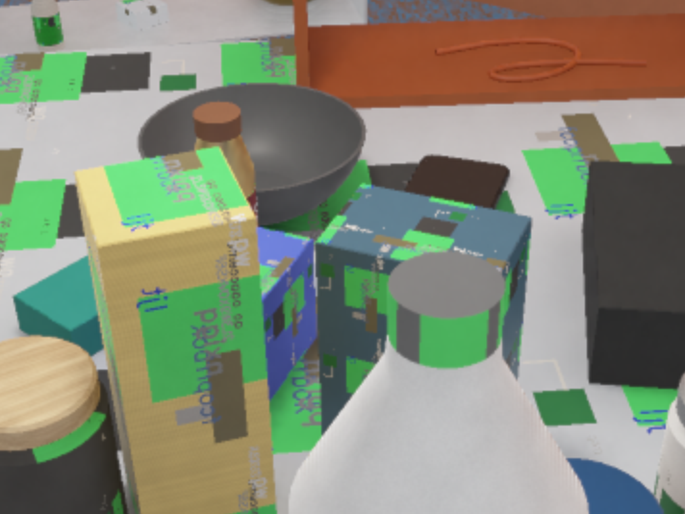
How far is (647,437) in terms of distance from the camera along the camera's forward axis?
0.727 metres

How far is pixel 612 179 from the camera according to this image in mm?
859

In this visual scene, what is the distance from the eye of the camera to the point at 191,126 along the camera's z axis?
38.86 inches

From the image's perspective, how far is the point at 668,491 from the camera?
57.9cm

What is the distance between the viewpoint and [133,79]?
1139 millimetres

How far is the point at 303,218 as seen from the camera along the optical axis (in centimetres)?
93.7

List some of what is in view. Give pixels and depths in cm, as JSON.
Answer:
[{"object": "jar", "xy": [45, 455], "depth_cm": 58.9}]

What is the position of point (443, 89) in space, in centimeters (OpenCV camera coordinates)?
(8.7, -14.3, 108.6)

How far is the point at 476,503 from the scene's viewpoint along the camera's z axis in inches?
12.75

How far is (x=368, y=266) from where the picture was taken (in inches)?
24.95
